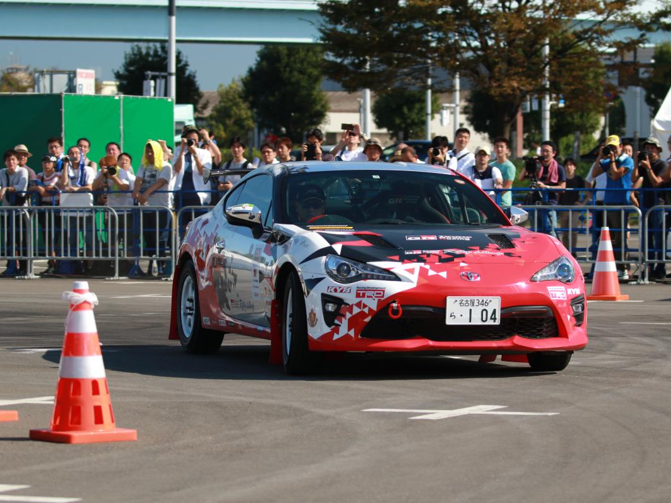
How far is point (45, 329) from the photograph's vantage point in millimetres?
13441

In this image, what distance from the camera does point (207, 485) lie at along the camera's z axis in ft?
19.2

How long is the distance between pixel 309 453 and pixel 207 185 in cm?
1525

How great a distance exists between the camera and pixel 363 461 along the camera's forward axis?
6421 millimetres

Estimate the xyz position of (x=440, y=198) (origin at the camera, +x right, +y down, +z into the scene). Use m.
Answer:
(0.78, -0.40, 10.62)

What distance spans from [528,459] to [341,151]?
13238 millimetres

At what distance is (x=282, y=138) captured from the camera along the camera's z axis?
19.8 metres

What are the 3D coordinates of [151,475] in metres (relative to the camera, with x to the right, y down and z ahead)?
(-0.78, 0.95, 6.10)

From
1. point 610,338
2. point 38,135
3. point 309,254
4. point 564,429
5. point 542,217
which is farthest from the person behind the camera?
point 38,135

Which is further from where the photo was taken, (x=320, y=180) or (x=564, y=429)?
(x=320, y=180)

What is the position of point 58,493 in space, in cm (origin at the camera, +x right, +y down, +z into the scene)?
(-111, 97, 571)

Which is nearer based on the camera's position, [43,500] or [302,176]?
[43,500]

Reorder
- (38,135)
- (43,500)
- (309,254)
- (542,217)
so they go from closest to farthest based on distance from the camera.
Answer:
(43,500), (309,254), (542,217), (38,135)

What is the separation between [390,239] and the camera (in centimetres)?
956

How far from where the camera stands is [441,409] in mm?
8042

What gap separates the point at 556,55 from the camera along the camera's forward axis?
4662 centimetres

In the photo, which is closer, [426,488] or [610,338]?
[426,488]

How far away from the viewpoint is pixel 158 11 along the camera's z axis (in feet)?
180

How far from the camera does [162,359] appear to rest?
10.9 m

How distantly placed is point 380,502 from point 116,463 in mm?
1443

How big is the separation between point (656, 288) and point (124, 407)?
1171 cm

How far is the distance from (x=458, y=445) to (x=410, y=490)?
114 centimetres

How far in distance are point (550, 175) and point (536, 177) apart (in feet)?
0.68
